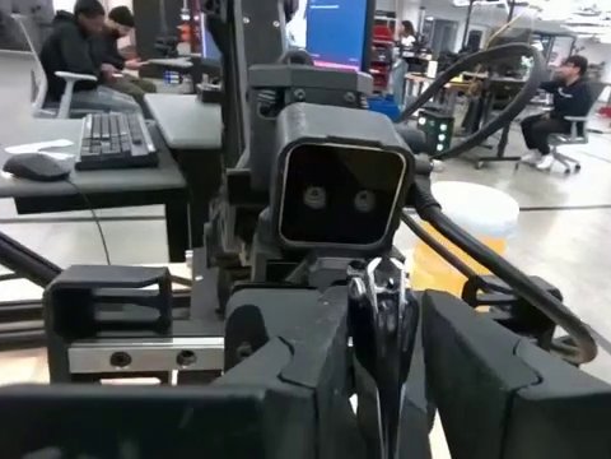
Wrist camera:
Tell me which of the surface at <0, 65> and the surface at <317, 42> sits nearer to the lens.
the surface at <317, 42>
Quick one: depth of the surface at <172, 111>? No need to be exact.
about 110 centimeters
I'd like the distance from the camera to the surface at <141, 297>. No need to be exact.
about 15 centimeters
What's the length of the vector from the surface at <141, 297> to the surface at <512, 144>? No need to be exact.
about 599 centimeters
Report the depth value at the surface at <19, 334>. No need to be exact.
about 51 centimeters
